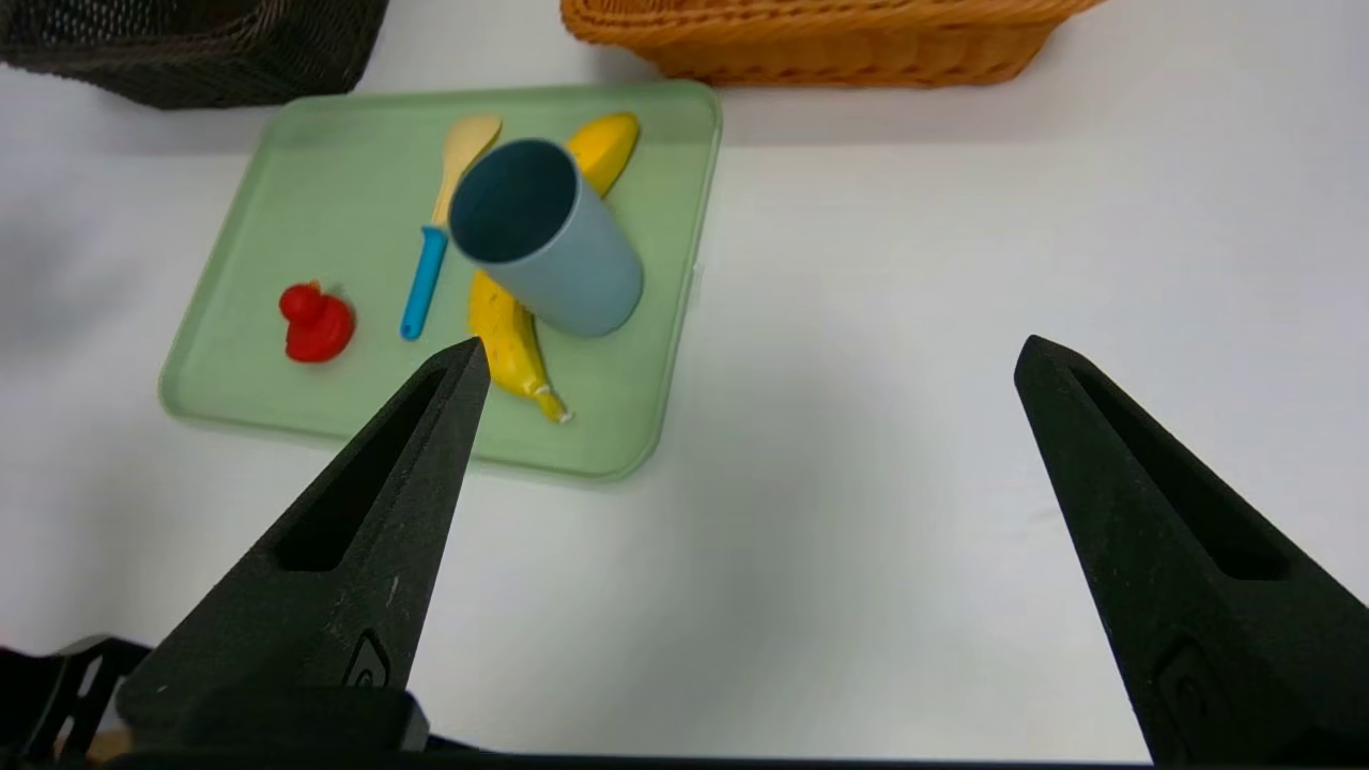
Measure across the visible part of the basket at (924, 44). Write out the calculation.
Real size ≈ 23.4 cm
Opposite edges: (600, 43), (1043, 43)
Apparent size = 1043 - 600 = 443 px
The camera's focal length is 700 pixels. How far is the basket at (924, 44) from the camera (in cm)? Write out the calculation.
Distance = focal length × real size / apparent size = 700 × 23.4 / 443 = 37.0 cm
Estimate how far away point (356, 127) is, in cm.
53.3
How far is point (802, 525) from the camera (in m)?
0.351
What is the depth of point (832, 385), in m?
0.370
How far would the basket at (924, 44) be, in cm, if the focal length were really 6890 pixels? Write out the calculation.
Distance = focal length × real size / apparent size = 6890 × 23.4 / 443 = 363.9 cm
